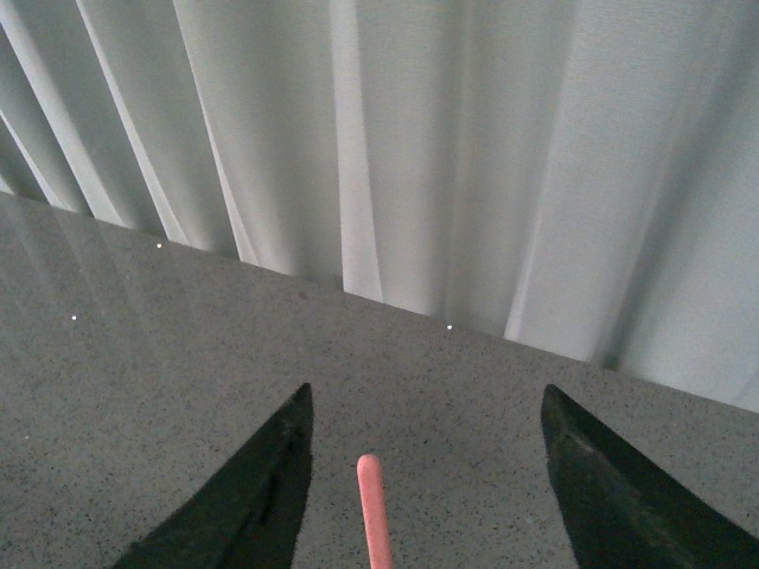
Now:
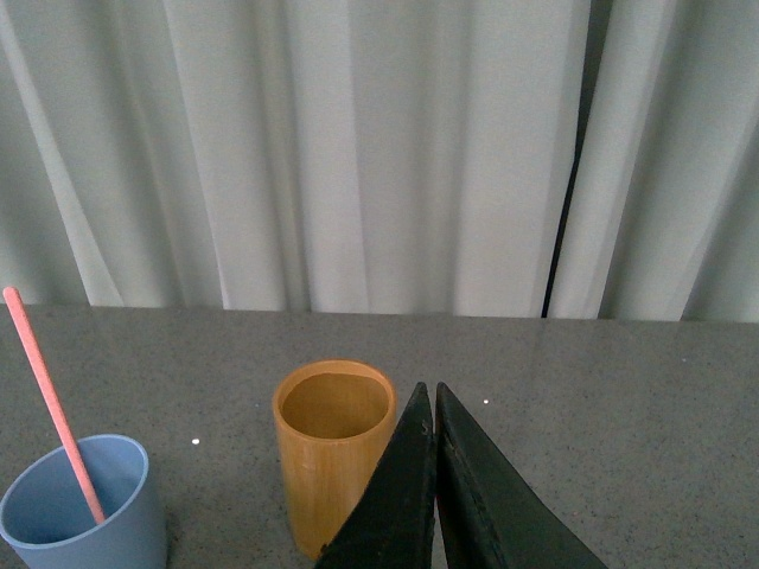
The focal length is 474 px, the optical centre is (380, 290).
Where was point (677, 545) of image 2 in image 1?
out of view
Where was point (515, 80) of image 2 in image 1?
out of view
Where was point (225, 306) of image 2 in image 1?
[511, 336]
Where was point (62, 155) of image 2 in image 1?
[364, 118]
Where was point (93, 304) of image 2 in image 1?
[348, 291]
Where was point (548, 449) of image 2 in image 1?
out of view
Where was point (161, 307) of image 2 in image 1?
[429, 317]
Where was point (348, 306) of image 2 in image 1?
[700, 387]
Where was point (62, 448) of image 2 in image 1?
out of view
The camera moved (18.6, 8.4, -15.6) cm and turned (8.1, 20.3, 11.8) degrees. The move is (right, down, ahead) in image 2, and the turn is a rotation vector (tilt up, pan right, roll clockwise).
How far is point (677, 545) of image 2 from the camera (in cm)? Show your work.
Match in image 1: out of view, so can't triangulate
Estimated depth ~ 35.4 cm
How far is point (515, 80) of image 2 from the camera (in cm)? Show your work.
Match in image 1: out of view, so can't triangulate
Estimated depth ~ 47.6 cm
